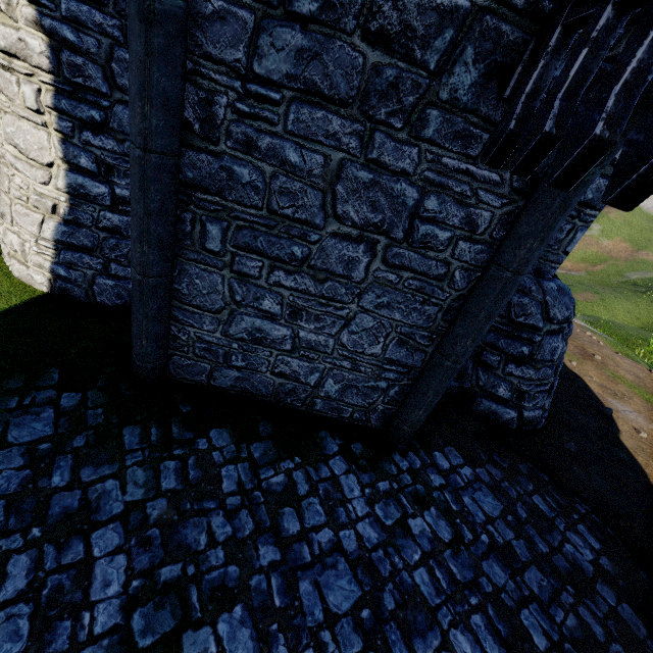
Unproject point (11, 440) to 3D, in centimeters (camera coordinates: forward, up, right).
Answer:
(361, -126, -348)

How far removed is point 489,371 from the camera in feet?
21.1

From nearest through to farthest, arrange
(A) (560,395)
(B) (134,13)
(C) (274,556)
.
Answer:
(B) (134,13) → (C) (274,556) → (A) (560,395)

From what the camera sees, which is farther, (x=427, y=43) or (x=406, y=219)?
(x=406, y=219)

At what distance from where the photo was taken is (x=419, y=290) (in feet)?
13.3

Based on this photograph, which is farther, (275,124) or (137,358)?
(137,358)

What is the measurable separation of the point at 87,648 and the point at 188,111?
4.70 meters

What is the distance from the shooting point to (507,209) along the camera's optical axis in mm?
3500

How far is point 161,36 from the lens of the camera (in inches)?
104

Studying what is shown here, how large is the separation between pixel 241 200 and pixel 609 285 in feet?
183

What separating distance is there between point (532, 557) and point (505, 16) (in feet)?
19.8

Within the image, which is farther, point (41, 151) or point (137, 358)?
point (41, 151)

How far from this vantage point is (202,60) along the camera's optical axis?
2896 millimetres

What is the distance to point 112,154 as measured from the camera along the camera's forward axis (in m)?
4.94

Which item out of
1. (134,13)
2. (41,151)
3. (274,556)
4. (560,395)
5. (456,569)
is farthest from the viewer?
(560,395)

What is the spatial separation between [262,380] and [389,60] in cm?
403

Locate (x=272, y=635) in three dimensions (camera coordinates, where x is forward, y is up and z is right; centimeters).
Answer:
(302, -286, -50)

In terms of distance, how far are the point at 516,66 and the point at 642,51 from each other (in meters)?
1.40

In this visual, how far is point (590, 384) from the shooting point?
941cm

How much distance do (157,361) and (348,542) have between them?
342 centimetres

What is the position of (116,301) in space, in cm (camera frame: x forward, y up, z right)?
(584, 45, -375)

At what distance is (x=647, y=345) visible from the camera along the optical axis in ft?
58.1

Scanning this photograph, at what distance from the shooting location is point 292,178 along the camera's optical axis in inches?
134
